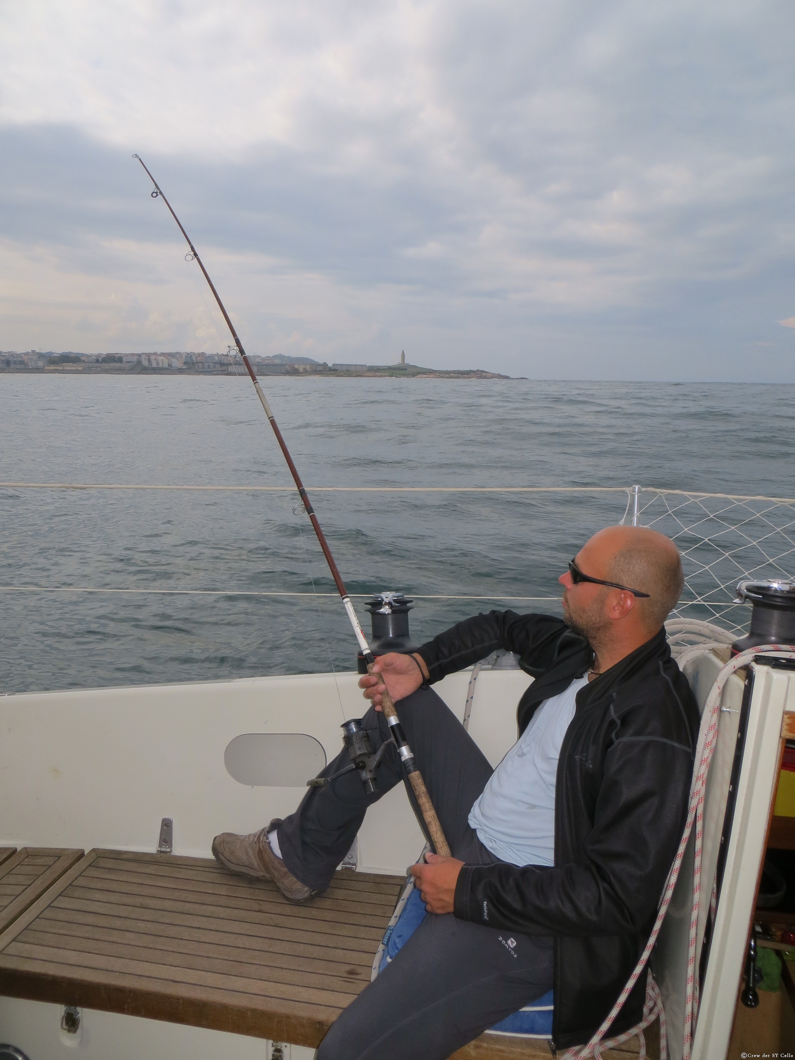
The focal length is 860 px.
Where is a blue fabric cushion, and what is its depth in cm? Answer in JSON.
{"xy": [512, 1023], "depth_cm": 149.1}
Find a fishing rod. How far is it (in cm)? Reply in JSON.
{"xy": [387, 701], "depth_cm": 178.3}
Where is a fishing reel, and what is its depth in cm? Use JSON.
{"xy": [357, 757], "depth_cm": 175.7}
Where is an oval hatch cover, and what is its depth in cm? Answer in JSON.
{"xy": [274, 759], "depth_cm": 218.6}
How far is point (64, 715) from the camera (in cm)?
215.5
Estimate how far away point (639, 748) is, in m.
1.379
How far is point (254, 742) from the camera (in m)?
2.183
